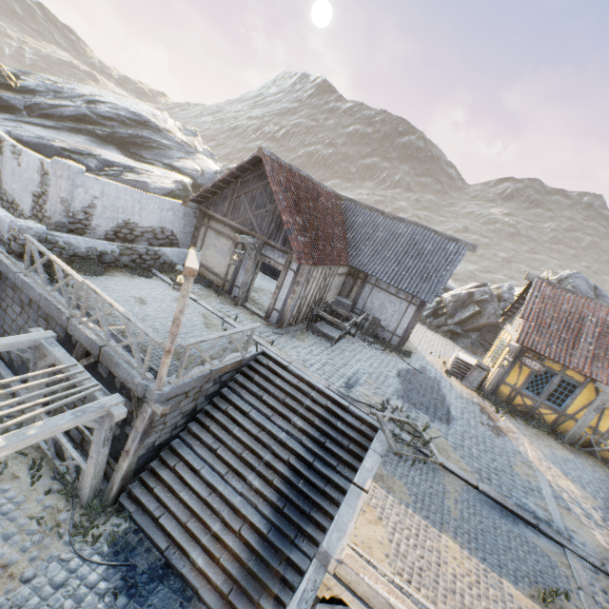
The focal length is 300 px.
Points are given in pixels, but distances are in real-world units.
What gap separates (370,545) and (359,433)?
3.37 metres

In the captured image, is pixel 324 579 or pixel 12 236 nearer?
pixel 324 579

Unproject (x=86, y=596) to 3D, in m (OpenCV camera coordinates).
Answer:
(-4.19, 5.59, 5.84)

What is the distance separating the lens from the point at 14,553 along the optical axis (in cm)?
600

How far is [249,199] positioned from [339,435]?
9062mm

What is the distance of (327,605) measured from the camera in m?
5.16

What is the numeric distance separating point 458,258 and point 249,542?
13.9m

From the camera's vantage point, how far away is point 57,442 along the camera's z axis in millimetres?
7934

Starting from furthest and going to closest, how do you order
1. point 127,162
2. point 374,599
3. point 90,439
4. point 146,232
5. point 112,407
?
point 127,162 > point 146,232 > point 90,439 > point 112,407 > point 374,599

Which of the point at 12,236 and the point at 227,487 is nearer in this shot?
the point at 227,487

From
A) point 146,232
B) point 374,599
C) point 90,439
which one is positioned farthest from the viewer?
point 146,232

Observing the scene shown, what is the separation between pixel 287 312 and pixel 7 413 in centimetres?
826

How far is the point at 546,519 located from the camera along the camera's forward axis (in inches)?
309

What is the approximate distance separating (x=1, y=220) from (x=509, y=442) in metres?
18.7

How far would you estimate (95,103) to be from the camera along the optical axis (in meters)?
21.8

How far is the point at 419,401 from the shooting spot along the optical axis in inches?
441

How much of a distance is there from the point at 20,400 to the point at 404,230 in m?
15.7

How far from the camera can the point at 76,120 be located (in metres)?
20.0

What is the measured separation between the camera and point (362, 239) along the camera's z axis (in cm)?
1595

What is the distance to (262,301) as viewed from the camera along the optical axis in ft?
47.7

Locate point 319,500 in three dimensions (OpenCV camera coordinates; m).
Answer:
(0.36, 4.84, 7.50)

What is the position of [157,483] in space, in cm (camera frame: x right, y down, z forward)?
(-372, 454, 770)
